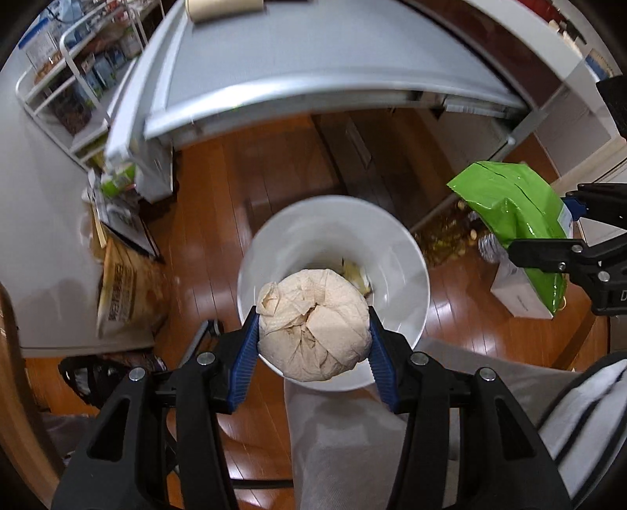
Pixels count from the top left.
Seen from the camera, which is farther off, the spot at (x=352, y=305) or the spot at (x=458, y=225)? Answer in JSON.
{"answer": "spot at (x=458, y=225)"}
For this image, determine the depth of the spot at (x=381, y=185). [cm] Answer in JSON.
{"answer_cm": 57.8}
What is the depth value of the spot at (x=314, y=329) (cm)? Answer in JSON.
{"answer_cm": 9.9}
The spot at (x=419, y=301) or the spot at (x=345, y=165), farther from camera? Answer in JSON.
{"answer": "spot at (x=345, y=165)"}
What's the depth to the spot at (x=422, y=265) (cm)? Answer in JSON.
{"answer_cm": 33.5}
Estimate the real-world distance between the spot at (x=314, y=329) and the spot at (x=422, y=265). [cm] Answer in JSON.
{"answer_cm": 28.9}
